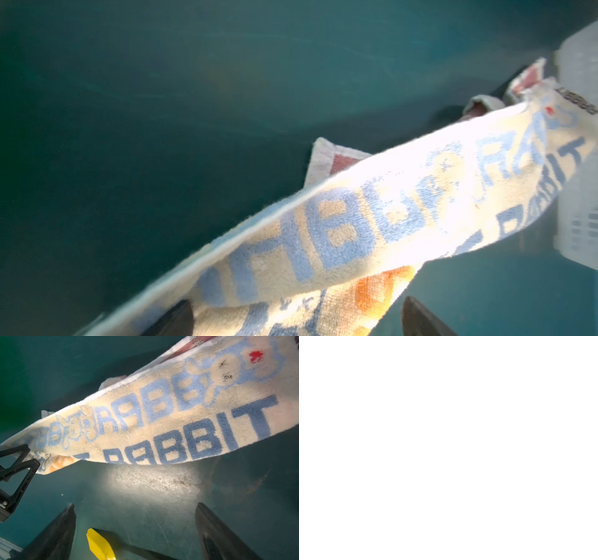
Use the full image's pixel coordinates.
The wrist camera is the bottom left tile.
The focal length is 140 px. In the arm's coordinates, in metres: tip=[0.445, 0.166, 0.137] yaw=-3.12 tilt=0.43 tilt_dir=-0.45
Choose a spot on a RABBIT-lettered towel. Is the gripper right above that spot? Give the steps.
RABBIT-lettered towel: pixel (169, 419)
Where the gripper would land: (161, 450)
Error right in the image ≈ 0.009 m
Error up in the image ≈ 0.041 m
Image right, in the arm's axes = (cos(yaw), sin(yaw)) = (cos(-3.12), sin(-3.12)) = (-1.000, -0.022)
Image up, in the arm's axes = (-sin(yaw), cos(yaw)) = (0.022, -1.000)
Move = error right × image right + error up × image up = 0.009 × (-1.000, -0.022) + 0.041 × (0.022, -1.000) = (-0.008, -0.041) m
Target = tip + move = (0.445, 0.166) + (-0.008, -0.041) = (0.437, 0.125) m
Length of the move = √((-0.008)² + (-0.041)²) = 0.042 m
Lined up (within 0.02 m)? 0.042 ≥ 0.02, so no
